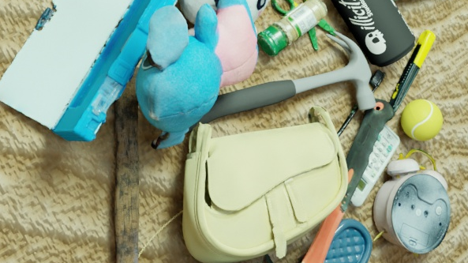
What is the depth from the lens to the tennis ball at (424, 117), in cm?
114.0
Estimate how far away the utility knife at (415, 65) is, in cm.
116.6
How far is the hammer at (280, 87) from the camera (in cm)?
103.8
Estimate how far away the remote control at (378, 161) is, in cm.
110.3
